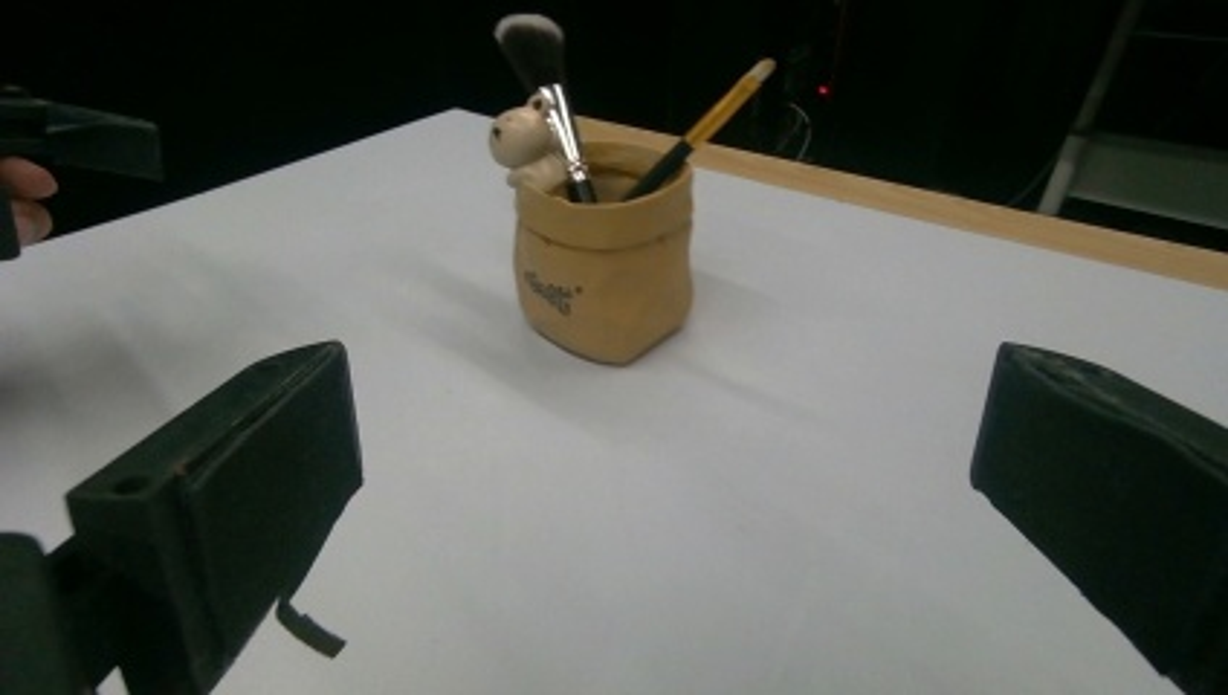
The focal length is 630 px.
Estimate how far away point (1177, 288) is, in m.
0.307
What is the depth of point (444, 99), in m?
1.305
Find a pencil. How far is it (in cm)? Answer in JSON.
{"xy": [742, 91], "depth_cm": 24.3}
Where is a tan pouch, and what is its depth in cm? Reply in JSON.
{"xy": [603, 253], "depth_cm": 24.7}
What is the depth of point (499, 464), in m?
0.237
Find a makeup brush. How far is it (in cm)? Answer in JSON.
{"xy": [525, 33], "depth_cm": 27.5}
